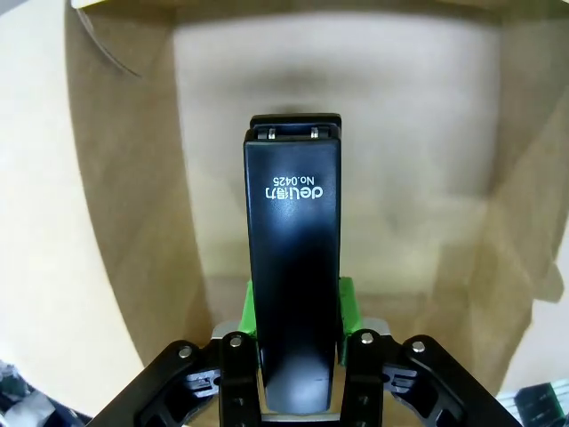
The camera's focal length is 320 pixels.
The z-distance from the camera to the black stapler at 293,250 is 9.8 cm.
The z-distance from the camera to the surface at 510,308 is 13.3 cm.
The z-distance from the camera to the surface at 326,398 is 12.2 cm.
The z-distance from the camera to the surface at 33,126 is 9.7 cm.
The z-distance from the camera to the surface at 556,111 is 9.5 cm.
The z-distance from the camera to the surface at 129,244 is 13.7 cm.
